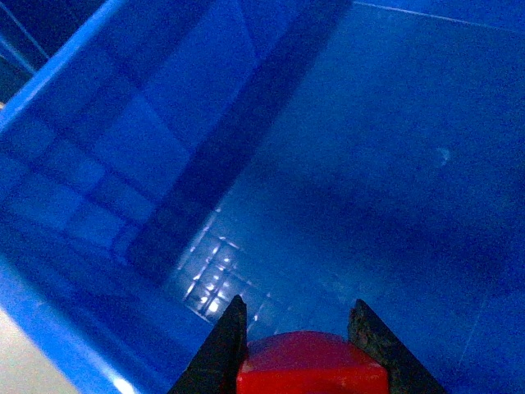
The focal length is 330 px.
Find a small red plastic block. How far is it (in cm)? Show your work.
Location: (299, 361)
Opposite edges: (244, 362), (376, 362)
Apparent size = 376 - 244 = 132 px
Actual size ≈ 2.9 cm
Distance = focal length * actual size / apparent size = 330 * 2.9 / 132 = 7.2 cm
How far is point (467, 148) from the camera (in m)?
0.31
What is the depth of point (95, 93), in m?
0.24
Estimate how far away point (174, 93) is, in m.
0.30
